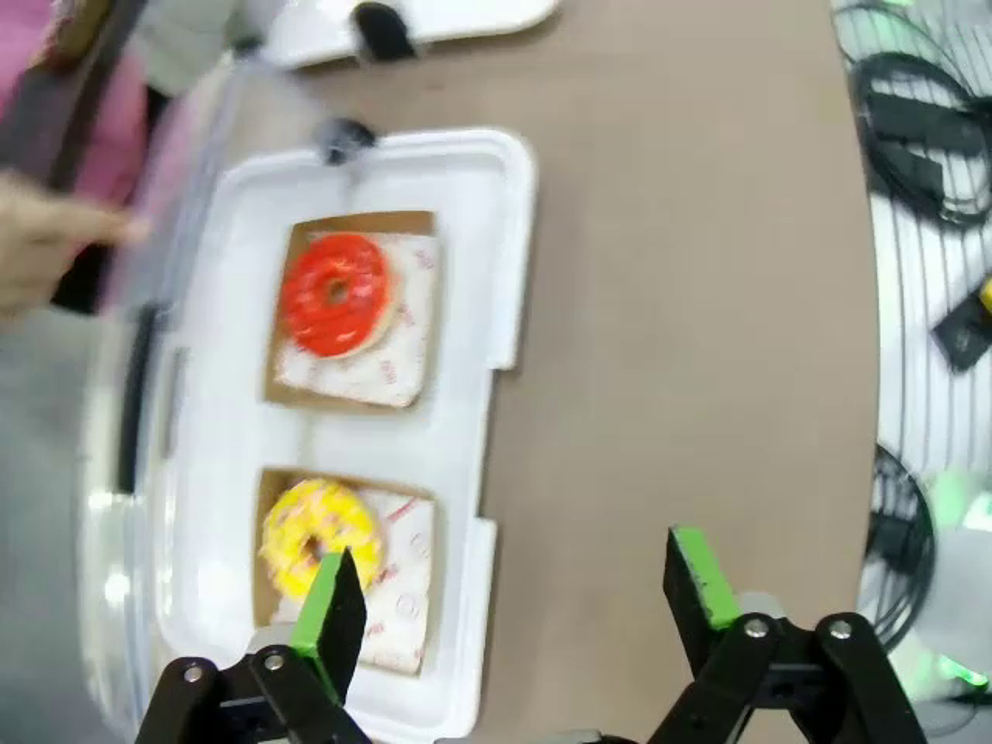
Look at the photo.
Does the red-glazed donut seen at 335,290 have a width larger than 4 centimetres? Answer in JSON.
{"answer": true}
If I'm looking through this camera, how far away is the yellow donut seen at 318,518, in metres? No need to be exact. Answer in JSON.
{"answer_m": 0.36}
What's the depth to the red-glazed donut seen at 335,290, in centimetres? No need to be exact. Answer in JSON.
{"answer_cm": 40}
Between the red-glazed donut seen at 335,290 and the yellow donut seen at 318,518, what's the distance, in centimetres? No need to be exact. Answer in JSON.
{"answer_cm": 16}
